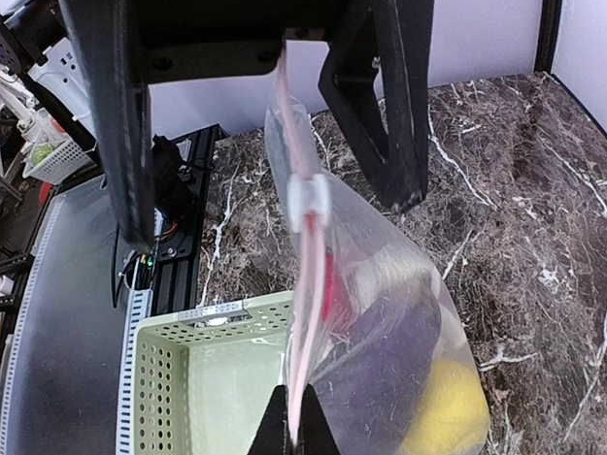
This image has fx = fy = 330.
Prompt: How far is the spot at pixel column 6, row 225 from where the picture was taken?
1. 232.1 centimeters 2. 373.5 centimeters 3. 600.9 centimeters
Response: 1.

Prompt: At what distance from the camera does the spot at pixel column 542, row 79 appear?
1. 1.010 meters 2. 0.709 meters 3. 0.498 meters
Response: 3.

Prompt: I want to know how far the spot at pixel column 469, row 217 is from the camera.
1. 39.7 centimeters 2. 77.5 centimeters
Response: 1.

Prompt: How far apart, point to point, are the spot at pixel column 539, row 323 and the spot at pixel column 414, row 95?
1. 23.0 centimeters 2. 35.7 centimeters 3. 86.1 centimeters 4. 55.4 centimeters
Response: 2.

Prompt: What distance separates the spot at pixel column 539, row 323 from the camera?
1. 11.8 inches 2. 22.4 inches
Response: 1.

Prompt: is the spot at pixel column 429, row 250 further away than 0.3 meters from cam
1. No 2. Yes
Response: 2.

